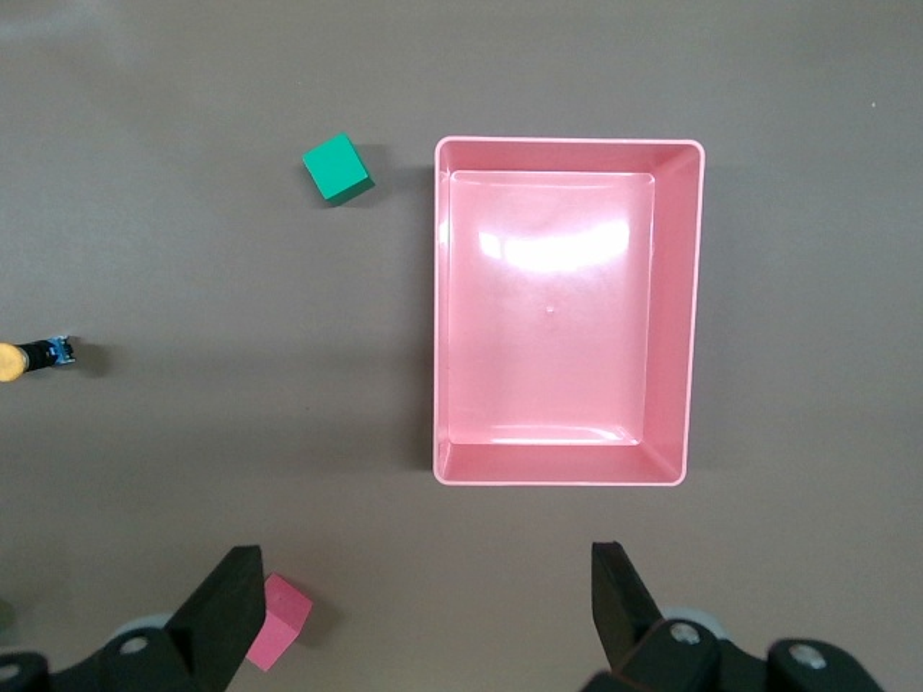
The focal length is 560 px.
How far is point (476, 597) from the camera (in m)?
0.653
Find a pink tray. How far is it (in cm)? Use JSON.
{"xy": [568, 237], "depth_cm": 60.0}
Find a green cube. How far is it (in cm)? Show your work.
Position in the image: (341, 176)
Edge pixels: (322, 143), (352, 197)
Size in the image = sqrt((352 - 322)^2 + (197 - 143)^2) = 62 px
Actual size: about 5.8 cm
Distance = focal length * actual size / size in the image = 560 * 5.8 / 62 = 52.4 cm
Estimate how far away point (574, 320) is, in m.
0.612
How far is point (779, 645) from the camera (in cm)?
9.8
